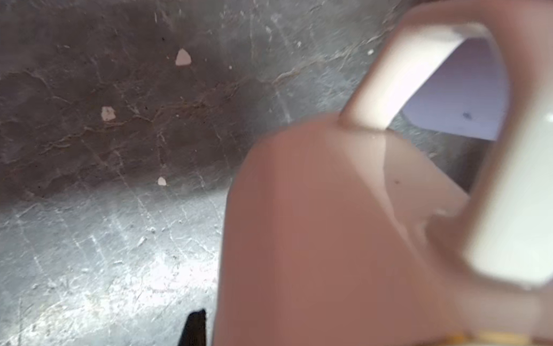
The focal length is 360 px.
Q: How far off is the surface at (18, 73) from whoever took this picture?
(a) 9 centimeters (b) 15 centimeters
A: b
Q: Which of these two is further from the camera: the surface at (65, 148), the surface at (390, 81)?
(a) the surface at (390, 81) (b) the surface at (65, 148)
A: b
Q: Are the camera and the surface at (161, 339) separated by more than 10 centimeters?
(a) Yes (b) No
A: a
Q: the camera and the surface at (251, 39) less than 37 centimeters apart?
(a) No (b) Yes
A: b
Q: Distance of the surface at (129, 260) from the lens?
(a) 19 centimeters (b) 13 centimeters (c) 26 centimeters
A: a
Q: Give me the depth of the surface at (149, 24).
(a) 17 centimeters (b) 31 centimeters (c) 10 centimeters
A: a
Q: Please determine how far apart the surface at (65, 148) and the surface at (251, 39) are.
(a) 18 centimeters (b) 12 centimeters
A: b
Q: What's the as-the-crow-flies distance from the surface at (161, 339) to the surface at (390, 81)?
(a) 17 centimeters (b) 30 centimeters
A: a
